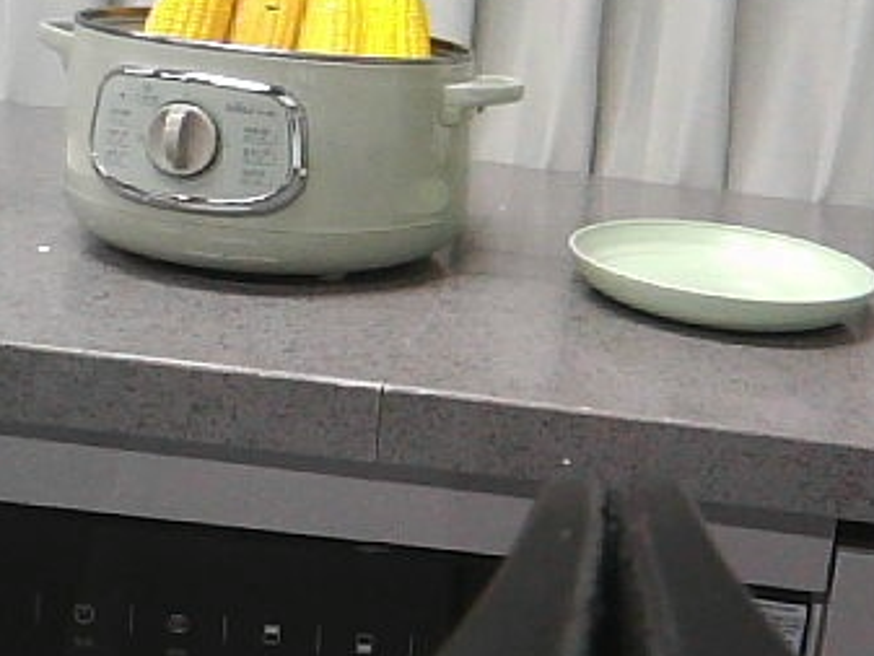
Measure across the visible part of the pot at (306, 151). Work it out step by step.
Actual size: about 22.5 cm
Endpoints: (68, 127), (466, 168)
Size in the image = sqrt((466 - 68)^2 + (168 - 127)^2) = 400 px
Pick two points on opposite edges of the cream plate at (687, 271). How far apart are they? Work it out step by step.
Actual size: about 17.7 cm
Endpoints: (577, 258), (873, 295)
Size in the image = sqrt((873 - 577)^2 + (295 - 258)^2) = 298 px
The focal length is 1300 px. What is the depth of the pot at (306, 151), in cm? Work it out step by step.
Distance = focal length * actual size / size in the image = 1300 * 22.5 / 400 = 73.1 cm
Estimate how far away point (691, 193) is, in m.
1.204
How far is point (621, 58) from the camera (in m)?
1.220
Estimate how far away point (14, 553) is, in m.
0.650
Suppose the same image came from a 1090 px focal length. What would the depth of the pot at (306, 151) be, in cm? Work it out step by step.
Distance = focal length * actual size / size in the image = 1090 * 22.5 / 400 = 61.3 cm
